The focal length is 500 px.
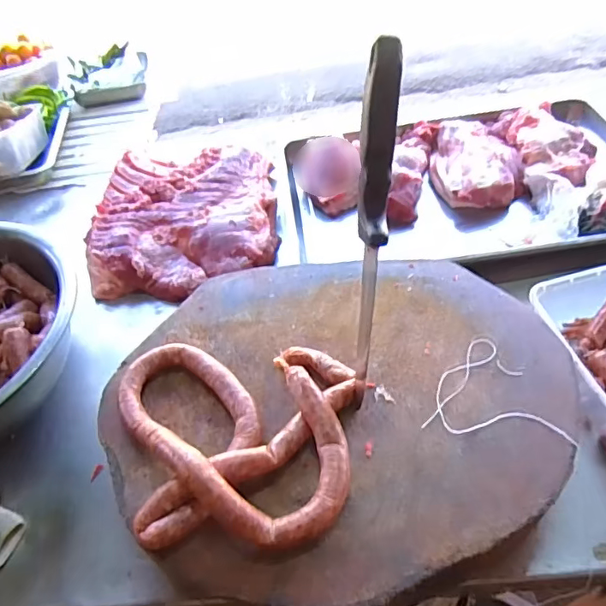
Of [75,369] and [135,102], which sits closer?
[75,369]

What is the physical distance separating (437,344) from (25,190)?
0.844 meters

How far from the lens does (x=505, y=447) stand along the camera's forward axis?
1.479ft

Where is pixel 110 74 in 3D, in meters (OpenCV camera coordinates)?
(-0.470, -0.558, 1.220)

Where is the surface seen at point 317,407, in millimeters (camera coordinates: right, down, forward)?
(13, 96, 454)

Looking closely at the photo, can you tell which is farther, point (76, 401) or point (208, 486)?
point (76, 401)

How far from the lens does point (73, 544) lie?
506mm

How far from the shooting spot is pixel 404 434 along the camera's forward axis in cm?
46.3

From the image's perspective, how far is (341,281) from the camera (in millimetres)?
608

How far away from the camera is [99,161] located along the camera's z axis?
3.445 feet

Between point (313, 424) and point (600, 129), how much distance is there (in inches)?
31.58

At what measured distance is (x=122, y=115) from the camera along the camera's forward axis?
4.118 feet

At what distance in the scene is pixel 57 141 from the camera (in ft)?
3.457

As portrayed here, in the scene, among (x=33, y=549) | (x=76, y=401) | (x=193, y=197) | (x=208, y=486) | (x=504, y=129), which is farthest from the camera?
(x=504, y=129)

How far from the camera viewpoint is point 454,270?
613 millimetres

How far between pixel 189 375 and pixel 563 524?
15.78 inches

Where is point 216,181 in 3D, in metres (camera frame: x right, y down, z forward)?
(-0.147, -0.204, 0.839)

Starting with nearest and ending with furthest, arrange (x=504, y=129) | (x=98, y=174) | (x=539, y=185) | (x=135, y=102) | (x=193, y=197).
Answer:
(x=539, y=185) → (x=193, y=197) → (x=504, y=129) → (x=98, y=174) → (x=135, y=102)

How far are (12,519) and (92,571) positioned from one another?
110 millimetres

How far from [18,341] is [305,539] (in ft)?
1.330

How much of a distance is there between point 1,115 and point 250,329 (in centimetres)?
83.1

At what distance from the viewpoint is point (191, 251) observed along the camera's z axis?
30.12 inches

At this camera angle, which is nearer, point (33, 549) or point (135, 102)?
point (33, 549)
